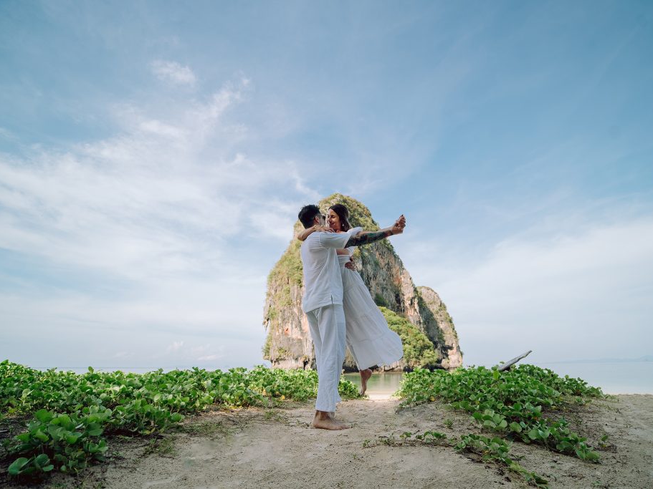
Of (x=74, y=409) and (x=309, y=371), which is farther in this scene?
(x=309, y=371)

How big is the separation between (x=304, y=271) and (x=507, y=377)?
296 centimetres

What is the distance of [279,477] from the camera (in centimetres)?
243

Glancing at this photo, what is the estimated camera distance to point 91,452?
2.50 meters

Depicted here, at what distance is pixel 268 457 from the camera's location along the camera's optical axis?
2817 mm

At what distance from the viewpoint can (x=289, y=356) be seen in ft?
168

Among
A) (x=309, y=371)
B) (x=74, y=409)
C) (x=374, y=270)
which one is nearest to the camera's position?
(x=74, y=409)

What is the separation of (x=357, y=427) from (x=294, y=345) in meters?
49.0

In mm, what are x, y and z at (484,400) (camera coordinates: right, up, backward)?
(1753, -1732, -4116)

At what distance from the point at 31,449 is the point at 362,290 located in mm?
3020

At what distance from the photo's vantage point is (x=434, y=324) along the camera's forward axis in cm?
7578

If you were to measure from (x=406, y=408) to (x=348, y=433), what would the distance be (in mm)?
1856

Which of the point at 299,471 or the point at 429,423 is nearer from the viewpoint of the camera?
the point at 299,471

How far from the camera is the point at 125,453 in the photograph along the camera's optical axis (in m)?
2.73

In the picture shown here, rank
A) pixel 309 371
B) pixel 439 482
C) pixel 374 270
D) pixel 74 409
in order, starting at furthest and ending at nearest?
pixel 374 270 > pixel 309 371 > pixel 74 409 > pixel 439 482

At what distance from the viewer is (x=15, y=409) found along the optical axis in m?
3.55

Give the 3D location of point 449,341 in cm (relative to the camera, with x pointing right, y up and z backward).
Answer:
(2547, -2005, -7705)

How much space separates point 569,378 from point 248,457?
5.00 meters

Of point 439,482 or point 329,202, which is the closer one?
point 439,482

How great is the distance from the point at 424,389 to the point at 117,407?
385 cm

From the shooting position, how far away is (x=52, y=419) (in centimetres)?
246

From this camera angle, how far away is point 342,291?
399 cm

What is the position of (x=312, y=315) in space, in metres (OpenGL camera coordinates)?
(-0.14, -0.76, -4.06)
